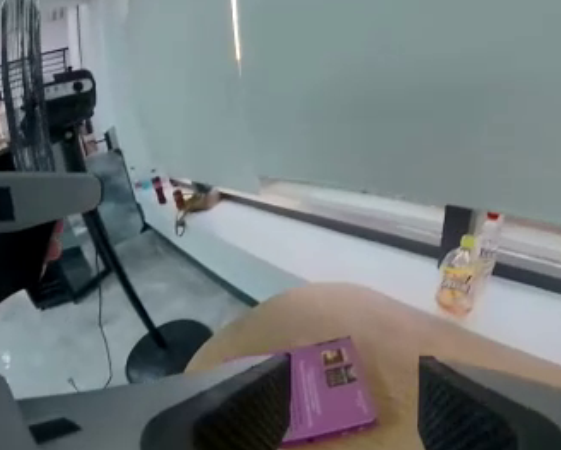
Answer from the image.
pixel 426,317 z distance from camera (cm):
47
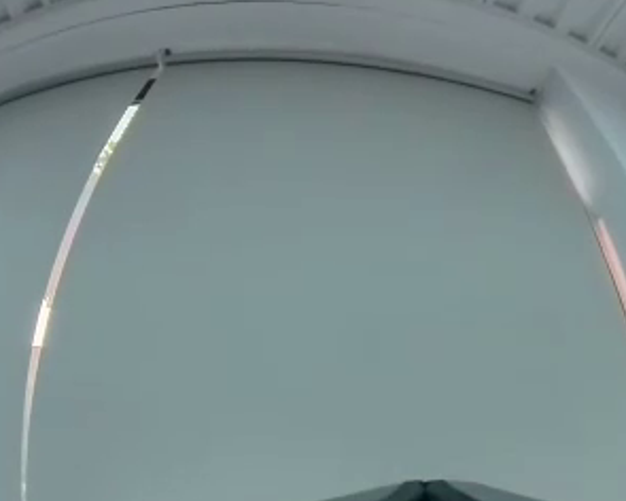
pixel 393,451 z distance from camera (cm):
56
